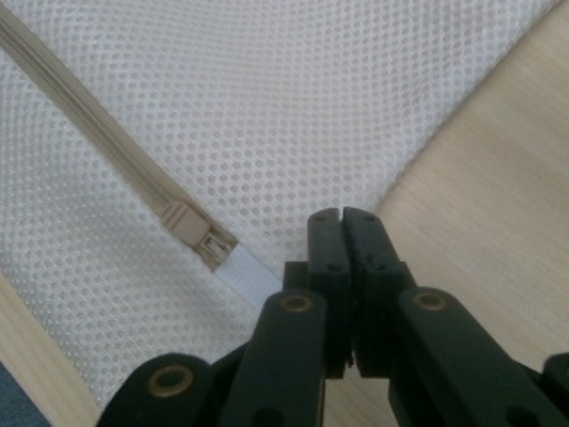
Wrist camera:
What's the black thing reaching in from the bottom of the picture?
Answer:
A robot gripper
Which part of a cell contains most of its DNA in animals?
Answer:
The nucleus
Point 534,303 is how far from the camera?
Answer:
Roughly 129 mm from the viewpoint.
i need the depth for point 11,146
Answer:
Approximately 156 mm.
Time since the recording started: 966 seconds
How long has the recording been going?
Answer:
The recording has been going for 966 seconds.
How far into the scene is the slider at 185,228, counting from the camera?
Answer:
Estimated at 141 mm.
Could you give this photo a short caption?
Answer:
Gripper approaching a zippered mesh bag
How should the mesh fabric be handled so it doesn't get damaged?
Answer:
Gently, without snagging the holes
